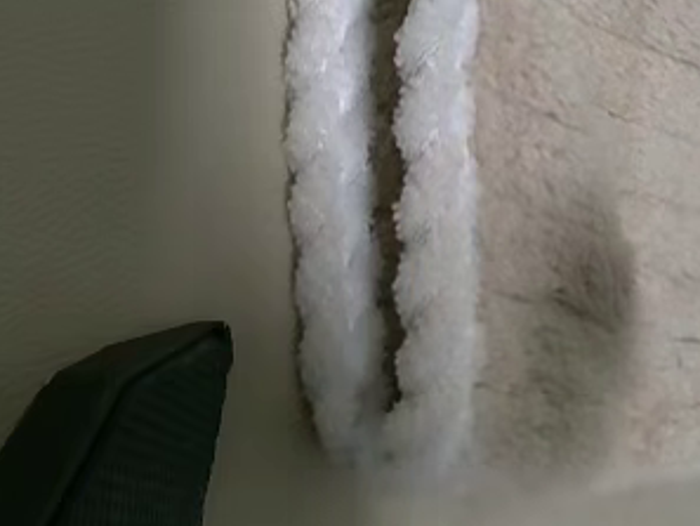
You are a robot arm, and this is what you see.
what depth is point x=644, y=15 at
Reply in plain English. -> The camera is 13.4 centimeters from point x=644, y=15.
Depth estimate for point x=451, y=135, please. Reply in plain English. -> The camera is 9.8 centimeters from point x=451, y=135.
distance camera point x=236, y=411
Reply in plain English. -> 10.0 centimeters from the camera.
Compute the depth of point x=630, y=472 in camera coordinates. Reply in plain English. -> Maybe 13.6 centimeters.
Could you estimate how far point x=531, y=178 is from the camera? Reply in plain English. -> Looks like 11.3 centimeters.
